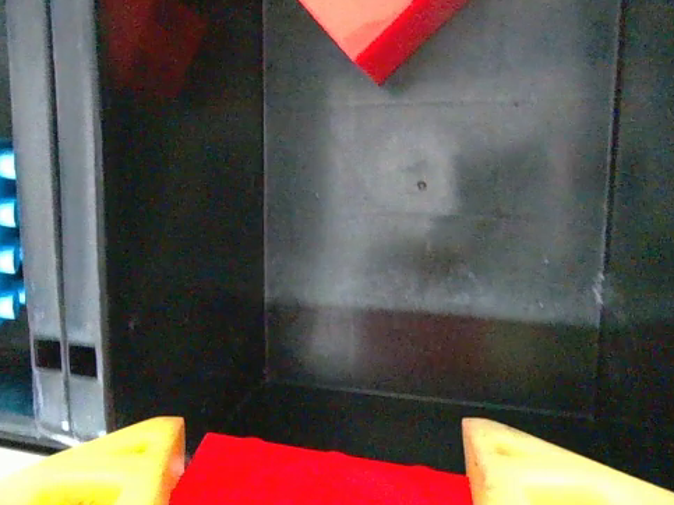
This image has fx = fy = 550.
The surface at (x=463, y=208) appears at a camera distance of 156 millimeters.
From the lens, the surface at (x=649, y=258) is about 112 millimeters away.
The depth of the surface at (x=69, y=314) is 104 millimeters.
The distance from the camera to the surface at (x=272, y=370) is 177 millimeters.
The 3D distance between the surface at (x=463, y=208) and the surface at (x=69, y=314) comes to 105 millimeters.
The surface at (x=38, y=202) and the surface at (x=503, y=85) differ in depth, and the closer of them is the surface at (x=38, y=202).
